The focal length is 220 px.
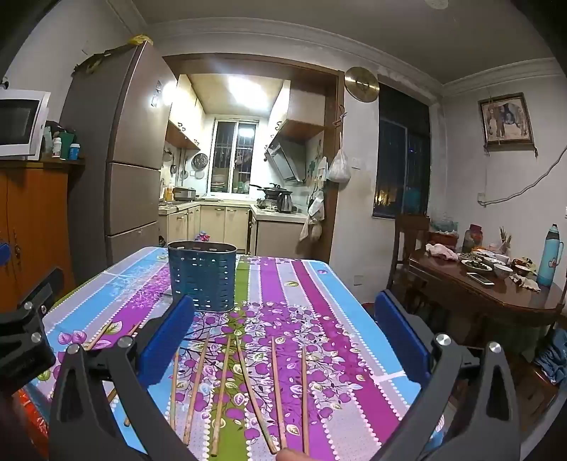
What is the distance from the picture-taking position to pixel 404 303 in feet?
5.09

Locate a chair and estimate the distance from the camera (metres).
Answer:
(407, 244), 1.851 metres

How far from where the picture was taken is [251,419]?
201mm

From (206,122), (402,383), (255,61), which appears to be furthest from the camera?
(206,122)

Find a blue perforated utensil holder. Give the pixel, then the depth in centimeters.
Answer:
(202, 277), 42.5 centimeters

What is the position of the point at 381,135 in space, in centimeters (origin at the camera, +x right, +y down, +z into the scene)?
(88.1, -90.7, 171.3)

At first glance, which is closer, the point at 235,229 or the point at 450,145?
the point at 450,145

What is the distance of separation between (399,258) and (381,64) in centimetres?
196.9

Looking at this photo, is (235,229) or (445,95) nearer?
(445,95)

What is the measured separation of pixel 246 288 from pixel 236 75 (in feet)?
8.15

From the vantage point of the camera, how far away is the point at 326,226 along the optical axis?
1.75 m

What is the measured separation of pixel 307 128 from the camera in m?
1.98

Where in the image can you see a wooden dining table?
[489, 290]

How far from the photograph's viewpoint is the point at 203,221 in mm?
3175

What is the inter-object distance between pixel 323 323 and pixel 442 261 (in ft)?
3.14

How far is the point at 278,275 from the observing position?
2.355 feet

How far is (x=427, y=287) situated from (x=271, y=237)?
52.31 inches

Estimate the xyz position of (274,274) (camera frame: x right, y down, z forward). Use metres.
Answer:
(-0.037, 0.132, 0.714)

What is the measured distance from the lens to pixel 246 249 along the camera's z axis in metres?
3.32

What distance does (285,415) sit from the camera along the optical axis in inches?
8.44
